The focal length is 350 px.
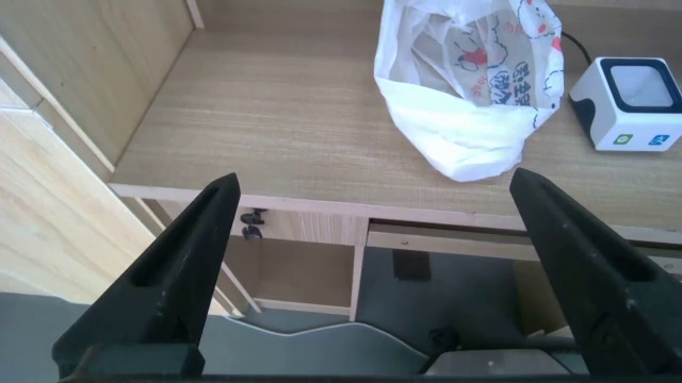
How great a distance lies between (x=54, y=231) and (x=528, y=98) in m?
0.74

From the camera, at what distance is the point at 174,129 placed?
463 millimetres

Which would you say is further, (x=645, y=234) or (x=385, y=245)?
(x=385, y=245)

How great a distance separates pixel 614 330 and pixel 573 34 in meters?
0.70

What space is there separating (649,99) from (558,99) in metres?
0.12

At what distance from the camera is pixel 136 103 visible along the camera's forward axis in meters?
0.46

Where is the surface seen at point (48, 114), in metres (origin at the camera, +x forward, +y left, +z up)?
(0.342, 0.288, 0.083)

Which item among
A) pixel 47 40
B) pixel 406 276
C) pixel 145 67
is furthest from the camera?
pixel 406 276

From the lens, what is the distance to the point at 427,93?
1.246ft

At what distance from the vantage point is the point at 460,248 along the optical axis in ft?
1.72

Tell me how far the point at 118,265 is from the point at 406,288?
76.1cm

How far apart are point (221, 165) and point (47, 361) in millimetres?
1043

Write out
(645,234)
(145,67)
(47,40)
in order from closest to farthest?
(47,40), (645,234), (145,67)

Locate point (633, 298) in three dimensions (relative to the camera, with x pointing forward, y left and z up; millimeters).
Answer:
(73, -62, -21)

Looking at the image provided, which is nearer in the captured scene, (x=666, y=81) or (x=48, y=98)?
(x=48, y=98)

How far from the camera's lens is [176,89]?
19.84 inches

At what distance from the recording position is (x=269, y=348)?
0.98 m

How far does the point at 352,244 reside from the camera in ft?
1.76

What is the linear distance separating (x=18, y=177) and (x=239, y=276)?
0.46 metres

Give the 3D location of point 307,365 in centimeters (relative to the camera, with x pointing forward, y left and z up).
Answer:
(95.6, 8.9, -46.0)

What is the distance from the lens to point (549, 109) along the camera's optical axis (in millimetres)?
384

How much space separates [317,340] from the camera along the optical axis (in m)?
0.99

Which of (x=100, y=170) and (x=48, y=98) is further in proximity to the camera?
(x=100, y=170)
